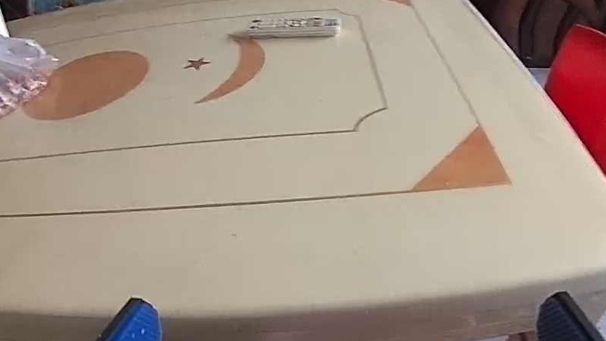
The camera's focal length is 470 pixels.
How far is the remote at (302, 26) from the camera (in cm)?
72.5
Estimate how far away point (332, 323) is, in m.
0.349
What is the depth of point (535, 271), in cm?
36.5
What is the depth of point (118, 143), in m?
0.497
